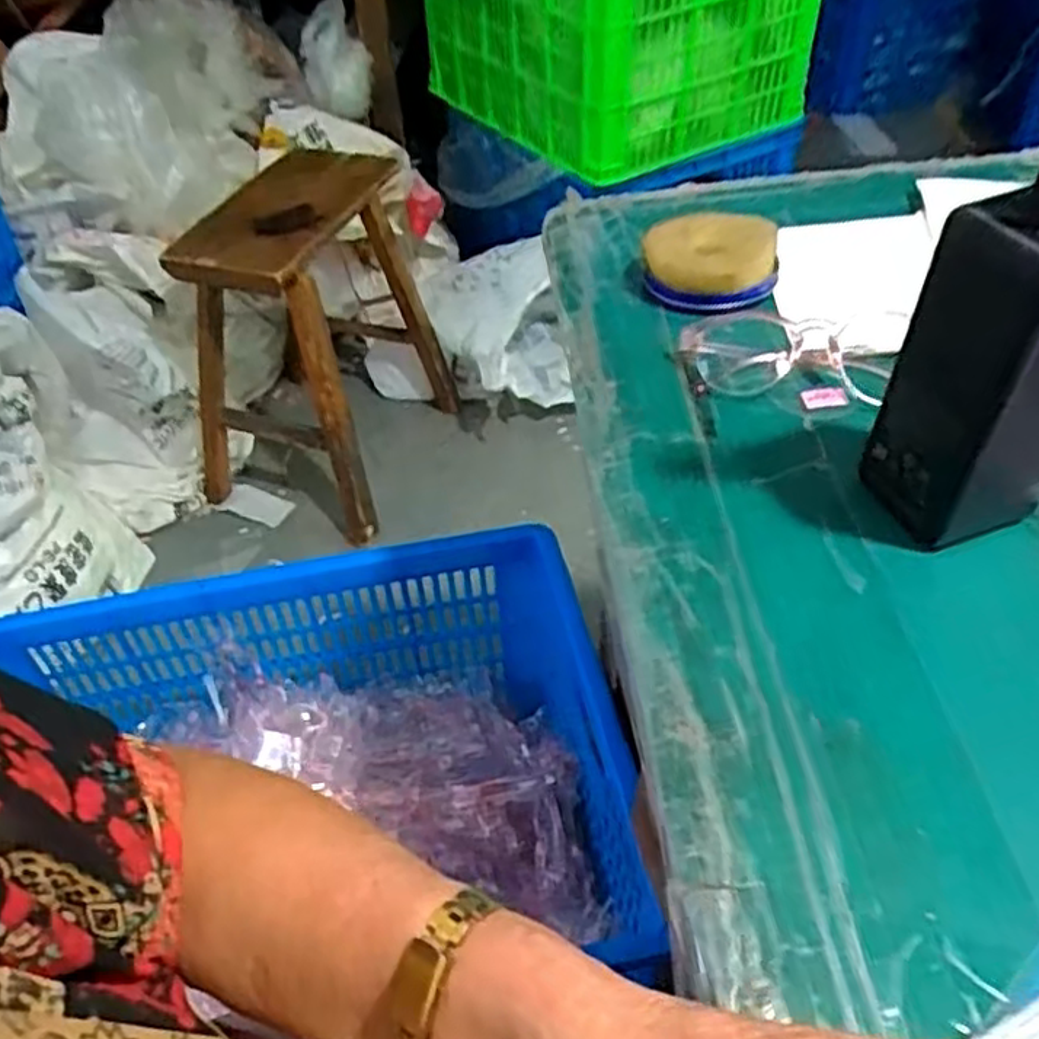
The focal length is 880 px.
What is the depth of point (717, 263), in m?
0.493
